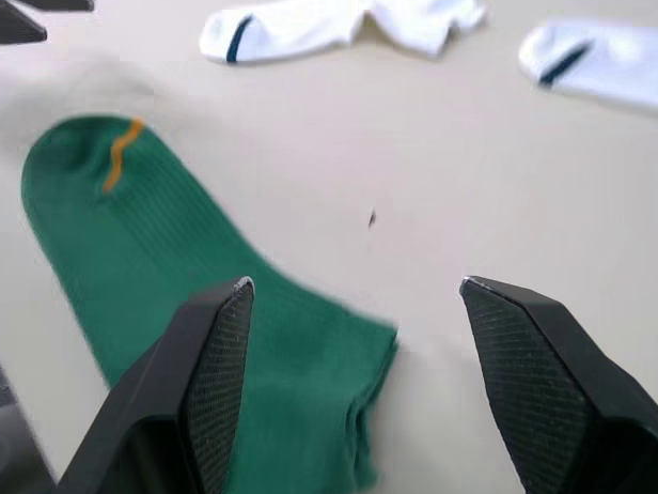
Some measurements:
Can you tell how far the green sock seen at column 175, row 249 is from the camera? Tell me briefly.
About 20.6 centimeters.

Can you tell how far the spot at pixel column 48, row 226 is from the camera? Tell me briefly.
About 21.8 centimeters.

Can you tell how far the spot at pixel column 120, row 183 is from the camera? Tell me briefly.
About 22.7 centimeters.

